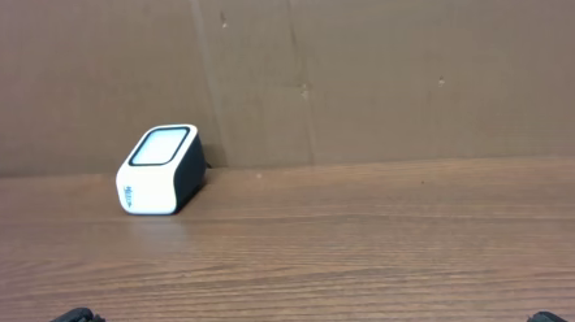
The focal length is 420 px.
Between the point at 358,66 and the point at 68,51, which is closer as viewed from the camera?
the point at 358,66

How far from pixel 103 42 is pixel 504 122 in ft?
2.020

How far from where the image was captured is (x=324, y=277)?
40.1 cm

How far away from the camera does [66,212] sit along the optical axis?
655 mm

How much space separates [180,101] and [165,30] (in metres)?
0.110

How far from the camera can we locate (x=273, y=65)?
62.4 centimetres

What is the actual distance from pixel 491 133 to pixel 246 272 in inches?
15.17

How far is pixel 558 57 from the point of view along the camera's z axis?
50.7cm

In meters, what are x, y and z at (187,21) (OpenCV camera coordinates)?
(-0.143, -0.203, 0.637)

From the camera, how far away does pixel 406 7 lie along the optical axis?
1.768 ft

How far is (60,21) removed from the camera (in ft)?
2.306

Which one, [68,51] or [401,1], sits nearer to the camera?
[401,1]

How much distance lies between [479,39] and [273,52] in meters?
0.279

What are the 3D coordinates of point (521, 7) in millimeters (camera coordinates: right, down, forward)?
(287, -189, 499)

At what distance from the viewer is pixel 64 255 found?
0.535 m

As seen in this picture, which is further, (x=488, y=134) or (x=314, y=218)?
(x=488, y=134)

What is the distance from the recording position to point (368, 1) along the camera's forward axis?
21.67 inches

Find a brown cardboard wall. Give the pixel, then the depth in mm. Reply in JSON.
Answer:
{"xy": [431, 49], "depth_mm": 550}
